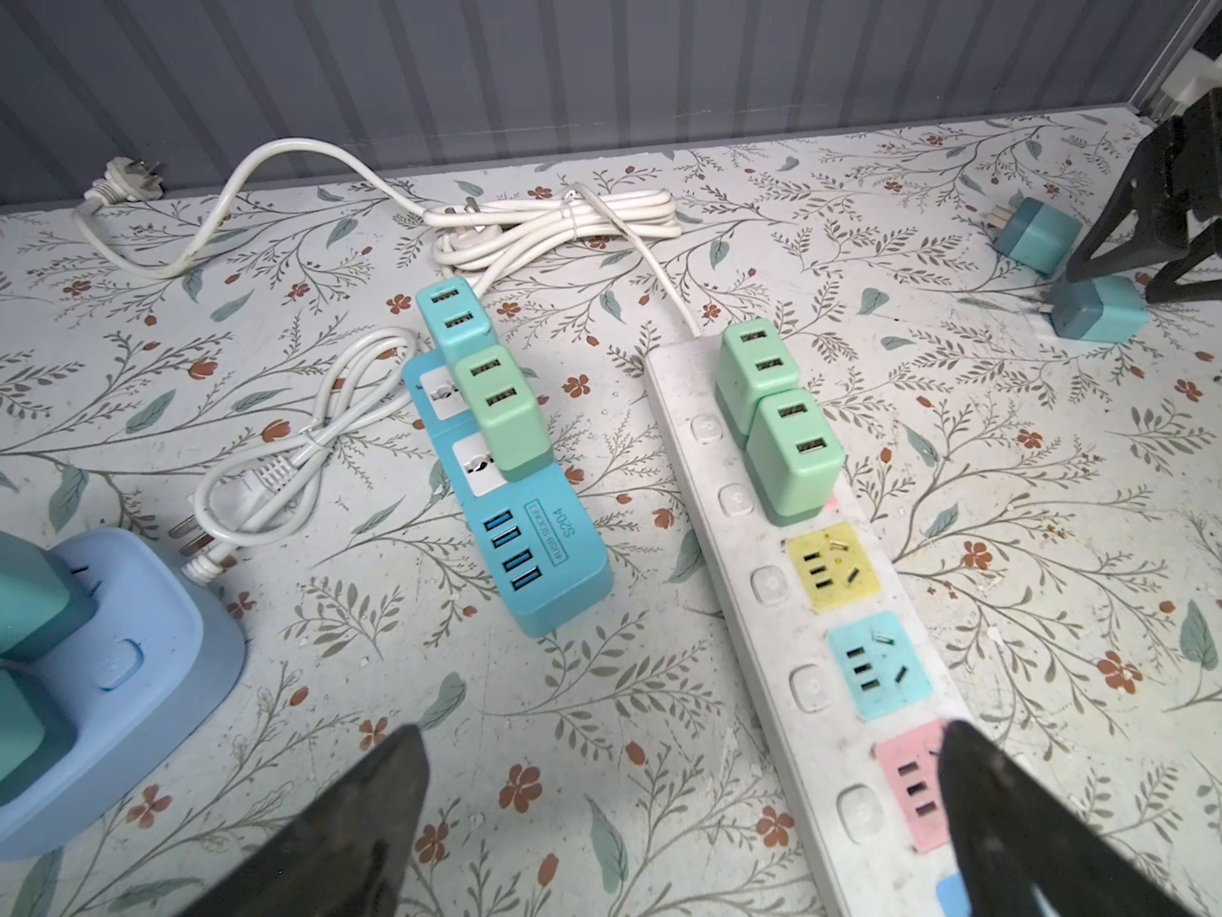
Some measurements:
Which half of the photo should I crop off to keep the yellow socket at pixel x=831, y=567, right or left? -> Left
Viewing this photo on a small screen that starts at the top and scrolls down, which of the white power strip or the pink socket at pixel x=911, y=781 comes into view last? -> The pink socket
